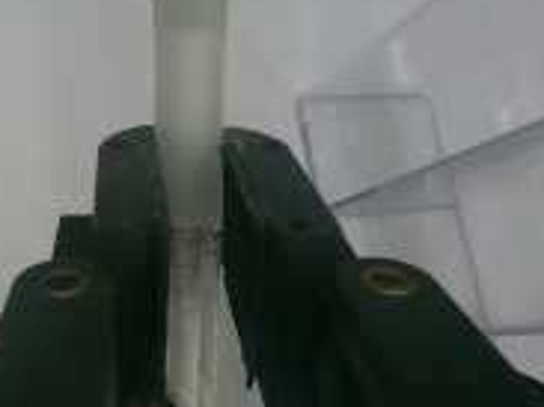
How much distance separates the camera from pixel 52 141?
19.0 cm

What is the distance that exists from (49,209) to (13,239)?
0.014 metres

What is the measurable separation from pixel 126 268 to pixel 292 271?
0.064 feet

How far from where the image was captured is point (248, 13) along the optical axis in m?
0.234

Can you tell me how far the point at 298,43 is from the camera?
240 mm

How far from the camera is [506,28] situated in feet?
0.558

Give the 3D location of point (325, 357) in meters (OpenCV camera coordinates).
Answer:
(0.005, 0.017, 0.077)

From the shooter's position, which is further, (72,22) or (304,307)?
(72,22)

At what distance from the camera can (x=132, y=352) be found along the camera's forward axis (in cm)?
7.9

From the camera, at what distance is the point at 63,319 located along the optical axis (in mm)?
64

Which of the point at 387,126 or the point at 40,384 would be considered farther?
the point at 387,126

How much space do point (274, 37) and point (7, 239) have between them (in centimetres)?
12.0

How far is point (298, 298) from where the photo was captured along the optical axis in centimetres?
7.9

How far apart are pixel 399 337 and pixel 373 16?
0.691ft

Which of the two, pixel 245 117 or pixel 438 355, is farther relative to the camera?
pixel 245 117

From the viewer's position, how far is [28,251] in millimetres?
180

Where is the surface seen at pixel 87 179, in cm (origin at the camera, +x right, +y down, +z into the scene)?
(-5.6, -0.7, 19.3)
